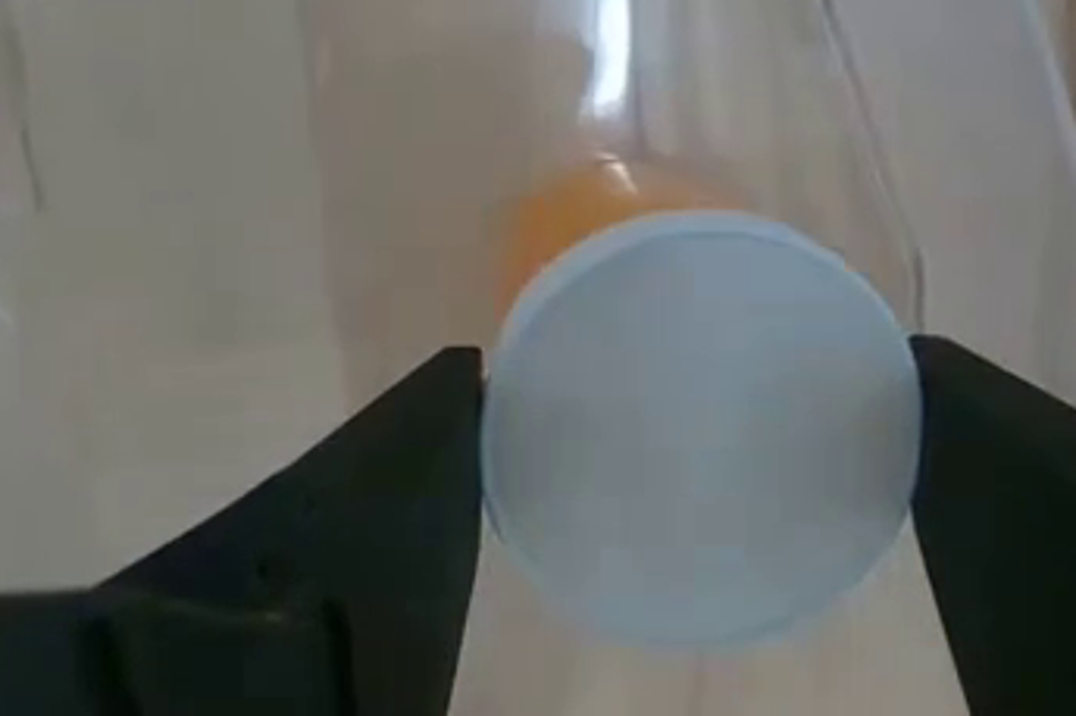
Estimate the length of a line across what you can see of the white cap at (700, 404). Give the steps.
Actual size ≈ 4.3 cm
Endpoints: (700, 214), (700, 645)
Apparent size = 645 − 214 = 431 px
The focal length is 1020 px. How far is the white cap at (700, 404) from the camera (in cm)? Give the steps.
Depth = focal length × actual size ÷ apparent size = 1020 × 4.3 ÷ 431 = 10.2 cm
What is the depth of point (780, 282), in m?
0.098
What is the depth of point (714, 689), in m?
0.183
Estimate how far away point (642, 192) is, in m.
0.164
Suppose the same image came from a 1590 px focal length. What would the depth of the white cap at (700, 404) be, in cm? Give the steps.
Depth = focal length × actual size ÷ apparent size = 1590 × 4.3 ÷ 431 = 15.9 cm
